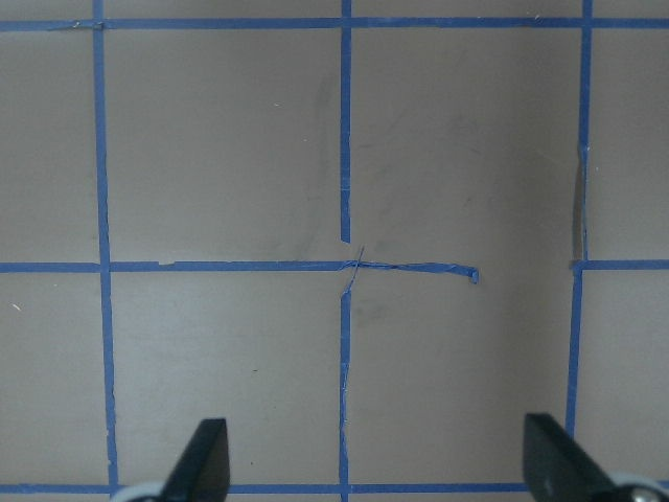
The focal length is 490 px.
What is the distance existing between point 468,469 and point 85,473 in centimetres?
41.2

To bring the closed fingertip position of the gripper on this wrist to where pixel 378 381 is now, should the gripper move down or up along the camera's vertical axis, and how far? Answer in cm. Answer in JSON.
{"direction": "down", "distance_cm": 7.7}

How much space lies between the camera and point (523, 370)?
511 millimetres

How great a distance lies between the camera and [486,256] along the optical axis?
1.639 ft

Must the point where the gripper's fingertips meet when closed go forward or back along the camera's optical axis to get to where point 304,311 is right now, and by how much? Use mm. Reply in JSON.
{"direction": "forward", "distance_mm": 343}

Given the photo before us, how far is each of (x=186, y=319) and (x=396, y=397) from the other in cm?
23.5

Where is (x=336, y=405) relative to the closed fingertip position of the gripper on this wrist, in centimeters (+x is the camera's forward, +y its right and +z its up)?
(35.3, -1.2, -10.3)

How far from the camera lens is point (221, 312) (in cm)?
50.3

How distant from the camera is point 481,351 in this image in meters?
0.509

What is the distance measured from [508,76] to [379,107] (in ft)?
0.431

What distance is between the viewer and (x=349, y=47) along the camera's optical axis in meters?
0.479

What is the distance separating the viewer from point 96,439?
515 millimetres

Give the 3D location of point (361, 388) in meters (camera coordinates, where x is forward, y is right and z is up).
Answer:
(0.512, 0.026, -0.143)

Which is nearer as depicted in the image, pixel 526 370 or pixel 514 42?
pixel 514 42

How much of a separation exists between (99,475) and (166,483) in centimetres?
49.5

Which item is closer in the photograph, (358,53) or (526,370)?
(358,53)

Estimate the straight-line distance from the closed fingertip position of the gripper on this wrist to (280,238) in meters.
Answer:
0.351

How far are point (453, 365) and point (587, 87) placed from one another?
0.313 m

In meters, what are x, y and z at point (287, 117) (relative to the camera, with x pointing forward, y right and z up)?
(0.485, -0.048, 0.135)

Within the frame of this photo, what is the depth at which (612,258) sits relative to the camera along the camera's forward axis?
1.641 ft

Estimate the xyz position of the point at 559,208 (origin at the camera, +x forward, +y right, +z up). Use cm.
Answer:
(49.5, 22.8, 4.5)

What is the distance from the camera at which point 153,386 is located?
1.674 feet

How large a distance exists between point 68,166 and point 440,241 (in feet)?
1.261

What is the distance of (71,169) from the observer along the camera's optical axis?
0.489 metres
